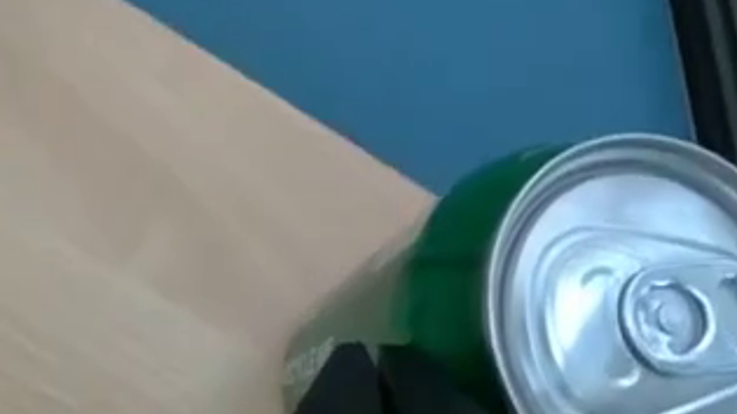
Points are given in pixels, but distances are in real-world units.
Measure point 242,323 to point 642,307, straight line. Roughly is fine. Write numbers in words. Thirteen centimetres.
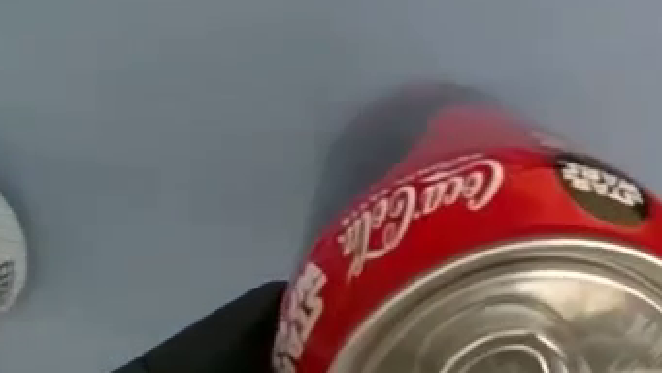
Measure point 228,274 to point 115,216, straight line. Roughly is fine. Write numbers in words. Three centimetres.
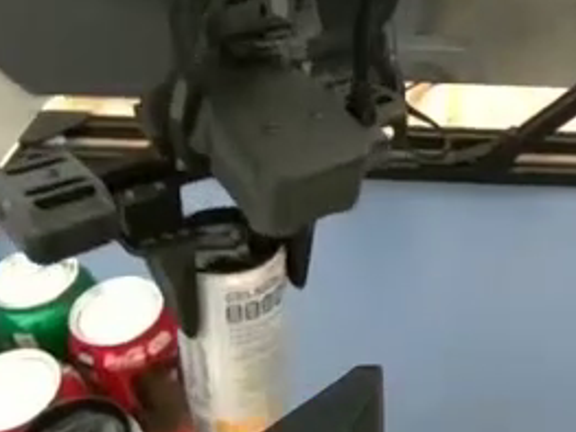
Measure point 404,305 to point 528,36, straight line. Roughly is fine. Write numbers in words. One hundred ninety-three centimetres.
